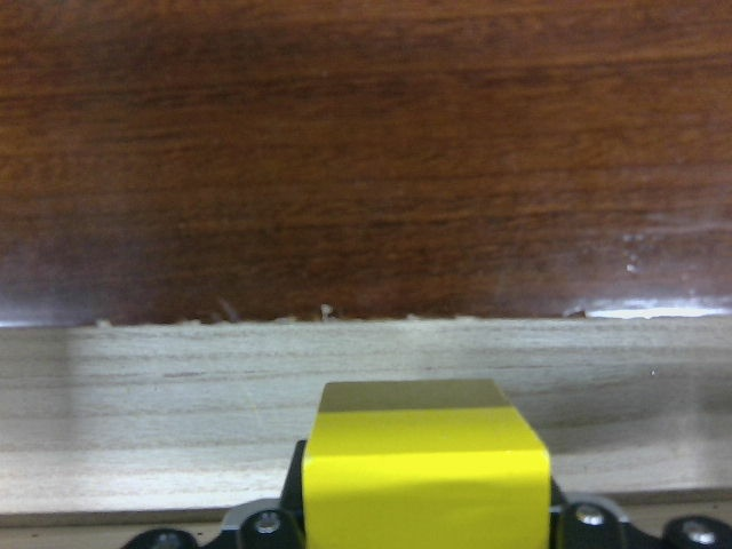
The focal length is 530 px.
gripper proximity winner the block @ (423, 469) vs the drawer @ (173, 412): the block
